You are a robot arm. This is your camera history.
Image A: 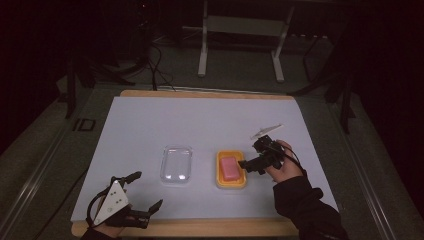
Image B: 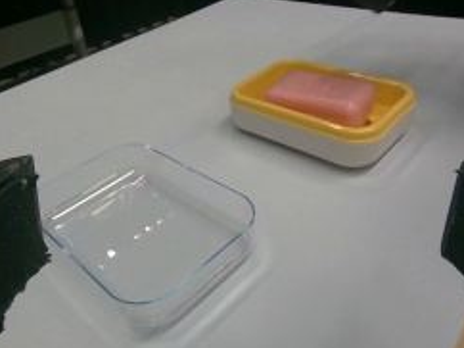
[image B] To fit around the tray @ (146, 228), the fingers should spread 0.106 metres.
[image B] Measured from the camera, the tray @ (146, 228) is 0.275 metres away.
